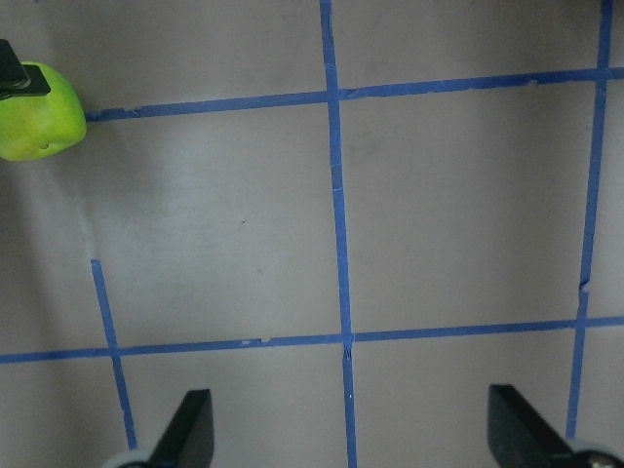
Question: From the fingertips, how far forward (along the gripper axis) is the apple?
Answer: roughly 8.1 inches

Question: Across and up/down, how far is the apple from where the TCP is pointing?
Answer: 8.9 inches to the left and 4.7 inches up

